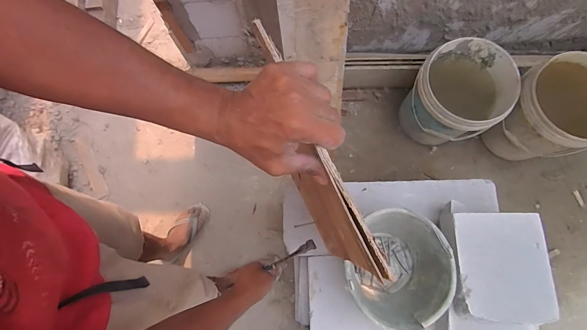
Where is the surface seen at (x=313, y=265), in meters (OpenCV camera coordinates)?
(0.055, 0.271, 0.844)

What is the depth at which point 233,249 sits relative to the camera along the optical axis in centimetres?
125.3

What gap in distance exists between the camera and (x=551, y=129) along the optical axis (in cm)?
104.1

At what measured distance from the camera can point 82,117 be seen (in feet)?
4.549

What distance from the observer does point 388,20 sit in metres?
1.183

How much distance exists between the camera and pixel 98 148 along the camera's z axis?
4.509 feet

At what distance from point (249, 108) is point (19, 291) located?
29.8 cm

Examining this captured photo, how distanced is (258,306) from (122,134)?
93.6 centimetres

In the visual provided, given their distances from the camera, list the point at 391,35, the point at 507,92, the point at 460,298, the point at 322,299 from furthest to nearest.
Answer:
the point at 391,35
the point at 507,92
the point at 322,299
the point at 460,298

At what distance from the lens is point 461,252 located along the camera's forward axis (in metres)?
0.700

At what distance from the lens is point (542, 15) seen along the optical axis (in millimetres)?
1231

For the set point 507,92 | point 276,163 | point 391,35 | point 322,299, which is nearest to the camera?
point 276,163

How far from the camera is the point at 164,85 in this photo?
28.7 centimetres

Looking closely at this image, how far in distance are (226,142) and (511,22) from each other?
56.84 inches

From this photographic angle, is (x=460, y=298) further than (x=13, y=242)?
Yes

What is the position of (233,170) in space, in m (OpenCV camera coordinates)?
(-0.261, 0.022, 1.342)

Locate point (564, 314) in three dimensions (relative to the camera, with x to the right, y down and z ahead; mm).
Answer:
(1065, 586, 1224)

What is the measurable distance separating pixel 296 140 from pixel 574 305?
1552 mm

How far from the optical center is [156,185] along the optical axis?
4.375 feet

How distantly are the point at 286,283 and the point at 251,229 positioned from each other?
25.7cm

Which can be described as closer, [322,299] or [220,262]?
[322,299]

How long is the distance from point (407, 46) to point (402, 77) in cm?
16.0
